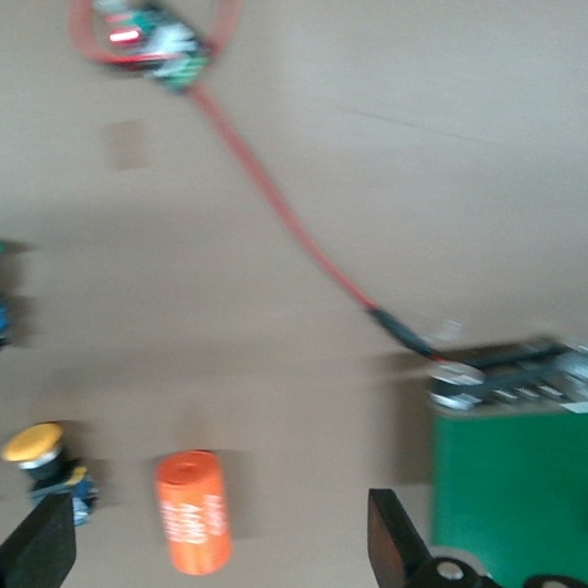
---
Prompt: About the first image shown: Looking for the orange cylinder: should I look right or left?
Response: left

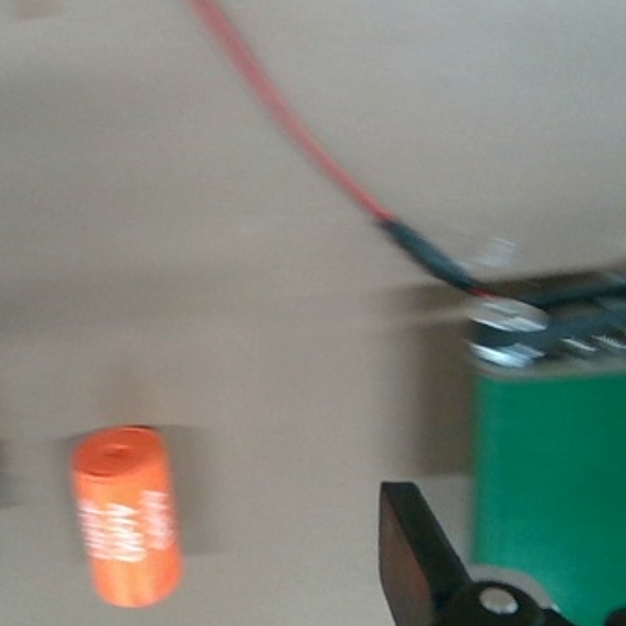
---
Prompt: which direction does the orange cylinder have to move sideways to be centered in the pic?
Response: right

